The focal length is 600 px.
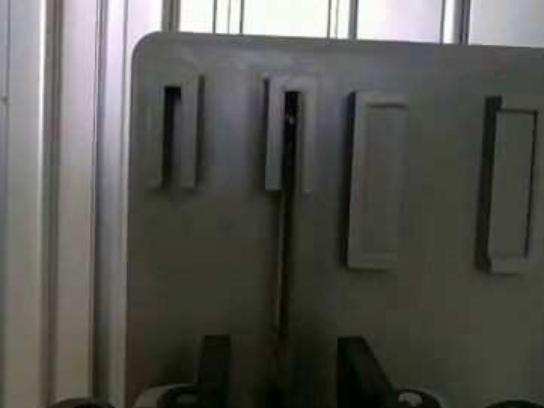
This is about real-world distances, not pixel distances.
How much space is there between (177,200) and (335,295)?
0.063 meters

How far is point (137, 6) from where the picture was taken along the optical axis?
0.651 ft

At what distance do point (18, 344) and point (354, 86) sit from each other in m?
0.149

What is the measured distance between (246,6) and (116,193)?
0.079 metres

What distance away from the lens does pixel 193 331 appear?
206mm

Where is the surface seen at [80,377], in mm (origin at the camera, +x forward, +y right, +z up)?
(213, -69, -62)

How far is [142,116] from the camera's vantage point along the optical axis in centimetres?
19.4

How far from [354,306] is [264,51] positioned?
0.092 metres

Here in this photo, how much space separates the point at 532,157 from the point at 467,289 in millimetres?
50

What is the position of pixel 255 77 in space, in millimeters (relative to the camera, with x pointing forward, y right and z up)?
(196, -6, 42)

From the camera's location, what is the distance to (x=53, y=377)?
0.212m

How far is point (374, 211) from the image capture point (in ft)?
0.646

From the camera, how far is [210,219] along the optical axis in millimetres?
201

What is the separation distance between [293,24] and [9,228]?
4.80 inches

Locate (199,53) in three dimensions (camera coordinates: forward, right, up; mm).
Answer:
(194, -24, 50)

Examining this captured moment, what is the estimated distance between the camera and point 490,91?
0.202 m

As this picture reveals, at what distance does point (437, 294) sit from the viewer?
209mm

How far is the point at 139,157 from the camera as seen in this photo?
0.198 metres
